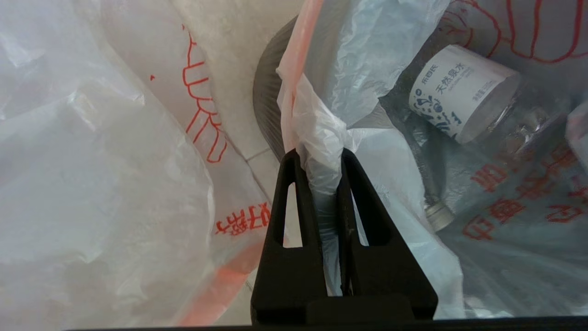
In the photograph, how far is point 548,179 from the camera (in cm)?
20.8

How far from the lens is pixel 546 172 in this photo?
0.21 meters
